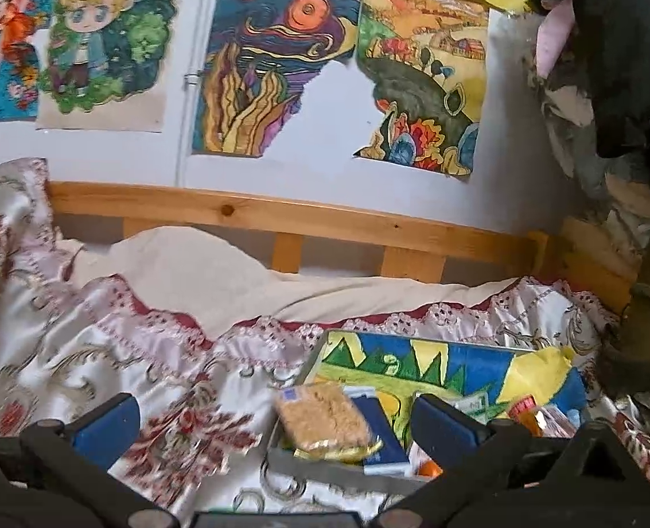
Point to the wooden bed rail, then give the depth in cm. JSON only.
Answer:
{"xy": [250, 214], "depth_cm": 68.6}

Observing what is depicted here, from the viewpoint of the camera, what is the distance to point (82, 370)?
15.25 inches

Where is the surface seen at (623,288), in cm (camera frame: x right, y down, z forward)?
(50.2, 3.0, 58.3)

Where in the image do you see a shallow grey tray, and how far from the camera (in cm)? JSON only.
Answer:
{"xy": [330, 473], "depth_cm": 36.5}

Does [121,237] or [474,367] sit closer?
[474,367]

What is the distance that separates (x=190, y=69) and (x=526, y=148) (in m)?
0.660

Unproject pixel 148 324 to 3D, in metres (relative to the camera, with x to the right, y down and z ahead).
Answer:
(-0.221, 0.075, 0.499)

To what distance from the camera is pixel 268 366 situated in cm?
53.3

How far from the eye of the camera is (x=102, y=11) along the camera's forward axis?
1.966ft

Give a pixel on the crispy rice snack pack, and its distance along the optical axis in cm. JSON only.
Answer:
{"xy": [325, 415], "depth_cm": 40.0}

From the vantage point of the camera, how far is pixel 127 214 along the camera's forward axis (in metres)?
0.653

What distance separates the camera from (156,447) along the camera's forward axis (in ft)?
1.159

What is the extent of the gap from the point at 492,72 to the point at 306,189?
1.458 ft

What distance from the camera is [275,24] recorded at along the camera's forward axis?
663mm

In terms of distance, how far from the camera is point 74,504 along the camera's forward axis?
53 mm

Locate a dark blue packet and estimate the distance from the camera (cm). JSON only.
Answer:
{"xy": [379, 427], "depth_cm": 41.2}

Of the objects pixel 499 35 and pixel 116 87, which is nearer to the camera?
pixel 116 87

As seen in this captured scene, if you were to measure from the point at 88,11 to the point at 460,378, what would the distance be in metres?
0.869

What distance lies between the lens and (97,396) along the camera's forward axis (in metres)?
0.376

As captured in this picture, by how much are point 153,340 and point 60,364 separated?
128 mm

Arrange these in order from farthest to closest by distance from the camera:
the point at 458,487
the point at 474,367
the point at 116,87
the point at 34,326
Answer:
the point at 116,87
the point at 474,367
the point at 34,326
the point at 458,487
